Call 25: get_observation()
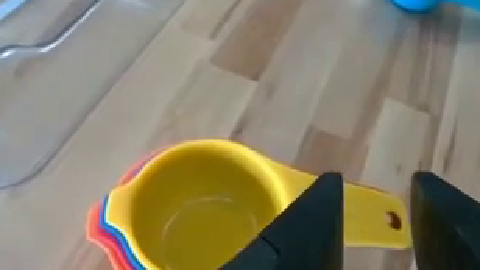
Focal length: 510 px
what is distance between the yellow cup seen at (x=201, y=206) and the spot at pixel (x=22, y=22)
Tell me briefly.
Approximately 7.9 inches.
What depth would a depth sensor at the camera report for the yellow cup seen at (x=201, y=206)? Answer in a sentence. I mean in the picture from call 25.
I'd say 10.3 inches.
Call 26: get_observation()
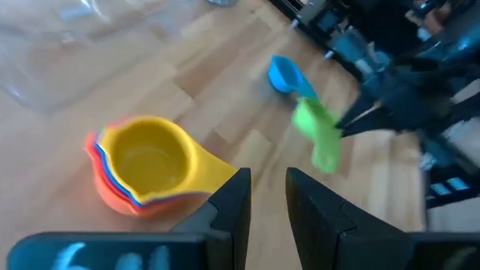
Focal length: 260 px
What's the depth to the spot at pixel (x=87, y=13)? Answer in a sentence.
The spot at pixel (x=87, y=13) sits about 13.1 inches away.
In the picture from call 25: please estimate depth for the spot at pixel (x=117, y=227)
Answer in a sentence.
The camera is 8.9 inches from the spot at pixel (x=117, y=227).
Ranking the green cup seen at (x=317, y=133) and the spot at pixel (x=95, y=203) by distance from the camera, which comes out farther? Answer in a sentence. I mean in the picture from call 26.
I'd go with the green cup seen at (x=317, y=133).
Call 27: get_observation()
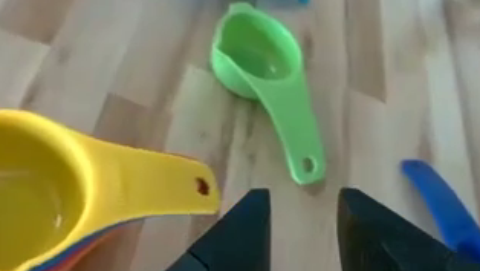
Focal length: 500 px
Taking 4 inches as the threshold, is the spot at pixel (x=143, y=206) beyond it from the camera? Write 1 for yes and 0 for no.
1
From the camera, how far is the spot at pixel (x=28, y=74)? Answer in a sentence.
It's roughly 12.1 inches from the lens.
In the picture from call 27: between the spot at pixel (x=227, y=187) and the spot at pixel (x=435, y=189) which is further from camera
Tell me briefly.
Farther: the spot at pixel (x=435, y=189)
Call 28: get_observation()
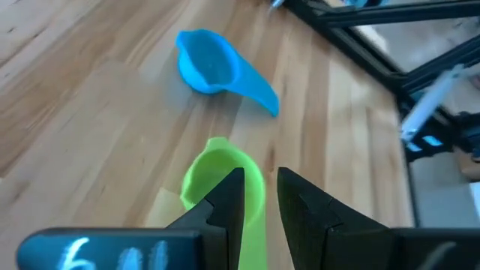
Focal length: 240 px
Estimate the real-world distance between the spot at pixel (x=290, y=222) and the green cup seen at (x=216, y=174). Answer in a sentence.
They're about 5.0 inches apart.
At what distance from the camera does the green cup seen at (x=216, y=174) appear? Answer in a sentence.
It's 8.2 inches away.
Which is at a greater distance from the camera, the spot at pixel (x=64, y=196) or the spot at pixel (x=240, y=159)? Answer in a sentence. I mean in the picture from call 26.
The spot at pixel (x=240, y=159) sits farther back.
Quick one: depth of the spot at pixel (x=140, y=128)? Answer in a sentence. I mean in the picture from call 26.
I'd estimate 9.0 inches.
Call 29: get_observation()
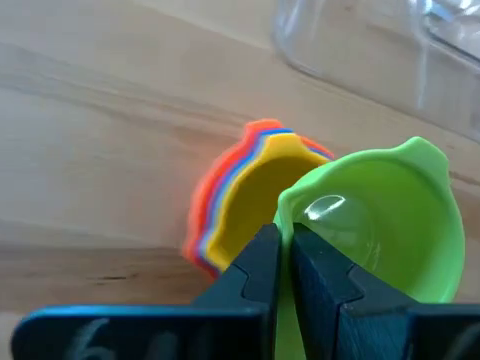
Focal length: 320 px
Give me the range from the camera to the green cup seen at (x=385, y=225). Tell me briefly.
Estimated at 4.8 inches.
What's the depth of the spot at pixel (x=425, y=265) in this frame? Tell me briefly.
Approximately 4.6 inches.
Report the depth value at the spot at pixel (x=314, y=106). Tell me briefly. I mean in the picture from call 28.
Close to 13.3 inches.
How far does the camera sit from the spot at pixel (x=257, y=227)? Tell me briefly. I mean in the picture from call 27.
Roughly 3.3 inches from the viewpoint.
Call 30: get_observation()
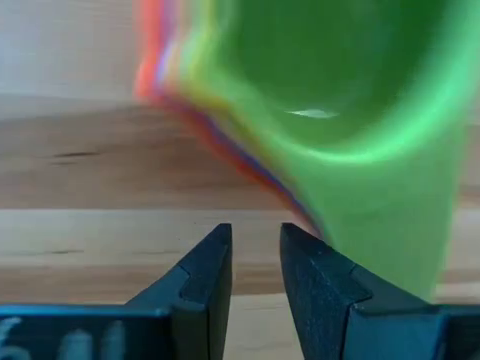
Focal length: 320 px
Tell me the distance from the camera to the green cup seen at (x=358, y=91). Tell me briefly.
Somewhere near 5.7 inches.
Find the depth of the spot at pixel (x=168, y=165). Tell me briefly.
5.3 inches, roughly.
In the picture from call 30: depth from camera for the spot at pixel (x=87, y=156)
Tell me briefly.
About 5.1 inches from the camera.
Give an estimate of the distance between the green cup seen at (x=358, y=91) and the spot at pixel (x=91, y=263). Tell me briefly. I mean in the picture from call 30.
Roughly 5.5 inches in a straight line.
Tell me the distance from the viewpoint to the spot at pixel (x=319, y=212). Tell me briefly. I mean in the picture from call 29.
Roughly 4.6 inches from the viewpoint.
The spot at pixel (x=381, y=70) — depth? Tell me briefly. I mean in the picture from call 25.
14.7 inches or so.
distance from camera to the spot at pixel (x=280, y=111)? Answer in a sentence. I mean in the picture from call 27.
It's about 13.2 inches away.
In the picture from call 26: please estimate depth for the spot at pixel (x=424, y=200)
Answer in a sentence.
The spot at pixel (x=424, y=200) sits about 19.8 inches away.
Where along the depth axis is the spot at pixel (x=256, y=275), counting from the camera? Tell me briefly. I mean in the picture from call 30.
Around 6.2 inches.
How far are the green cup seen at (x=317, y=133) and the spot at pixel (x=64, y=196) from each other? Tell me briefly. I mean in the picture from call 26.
Close to 10.2 inches.
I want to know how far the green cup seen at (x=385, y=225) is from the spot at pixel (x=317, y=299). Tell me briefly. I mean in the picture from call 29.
Straight line: 2.5 inches.
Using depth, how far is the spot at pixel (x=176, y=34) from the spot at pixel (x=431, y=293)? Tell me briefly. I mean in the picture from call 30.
Close to 7.3 inches.
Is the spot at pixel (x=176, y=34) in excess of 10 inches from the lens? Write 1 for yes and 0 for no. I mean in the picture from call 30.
0
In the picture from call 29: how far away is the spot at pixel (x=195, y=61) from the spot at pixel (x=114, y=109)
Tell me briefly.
About 2.2 inches.
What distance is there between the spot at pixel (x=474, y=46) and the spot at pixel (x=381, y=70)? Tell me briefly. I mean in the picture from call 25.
Around 3.8 inches, point to point.
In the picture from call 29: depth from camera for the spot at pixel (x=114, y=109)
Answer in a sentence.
I'd estimate 7.3 inches.
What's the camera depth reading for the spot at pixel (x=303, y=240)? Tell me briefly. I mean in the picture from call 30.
Close to 3.6 inches.
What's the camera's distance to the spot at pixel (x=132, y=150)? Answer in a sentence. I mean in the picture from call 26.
I'd say 9.2 inches.
